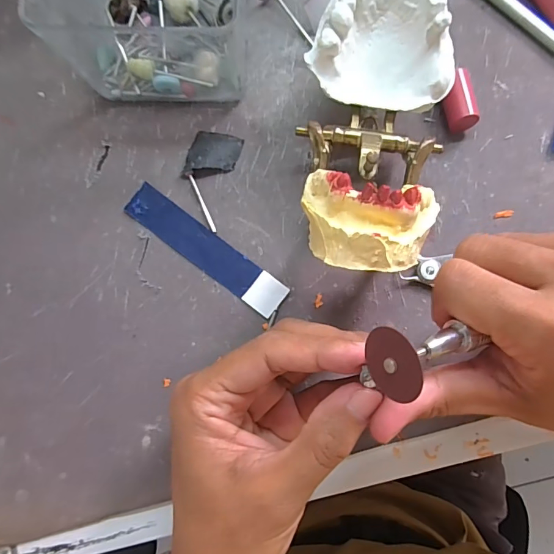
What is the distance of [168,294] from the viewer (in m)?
0.239

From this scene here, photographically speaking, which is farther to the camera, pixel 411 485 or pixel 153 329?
pixel 411 485

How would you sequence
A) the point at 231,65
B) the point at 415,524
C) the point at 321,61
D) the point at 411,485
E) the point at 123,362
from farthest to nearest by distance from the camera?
1. the point at 411,485
2. the point at 415,524
3. the point at 231,65
4. the point at 123,362
5. the point at 321,61

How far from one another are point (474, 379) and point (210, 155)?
7.30 inches

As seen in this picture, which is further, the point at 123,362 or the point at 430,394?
the point at 123,362

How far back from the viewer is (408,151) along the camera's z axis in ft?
0.721

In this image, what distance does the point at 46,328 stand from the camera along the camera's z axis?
9.52 inches

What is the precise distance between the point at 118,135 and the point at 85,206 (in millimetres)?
46

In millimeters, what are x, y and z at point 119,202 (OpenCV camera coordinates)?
(-88, -41, 252)

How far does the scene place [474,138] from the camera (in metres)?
0.245

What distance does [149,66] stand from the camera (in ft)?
0.815

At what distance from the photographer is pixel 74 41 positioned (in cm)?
23.6

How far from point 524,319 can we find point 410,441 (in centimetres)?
11.9

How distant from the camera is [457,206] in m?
0.238

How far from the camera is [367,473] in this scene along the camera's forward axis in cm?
21.3

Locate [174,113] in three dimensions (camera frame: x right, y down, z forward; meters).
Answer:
(-0.058, -0.095, 0.262)

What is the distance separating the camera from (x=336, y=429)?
0.146 metres

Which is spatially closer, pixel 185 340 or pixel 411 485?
pixel 185 340

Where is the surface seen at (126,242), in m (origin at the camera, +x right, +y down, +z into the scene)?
(-0.083, -0.018, 0.248)

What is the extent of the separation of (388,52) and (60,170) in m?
0.192

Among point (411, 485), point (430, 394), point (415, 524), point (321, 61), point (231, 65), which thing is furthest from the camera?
point (411, 485)

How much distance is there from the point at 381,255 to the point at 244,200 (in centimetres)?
11.0

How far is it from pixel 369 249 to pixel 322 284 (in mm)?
74
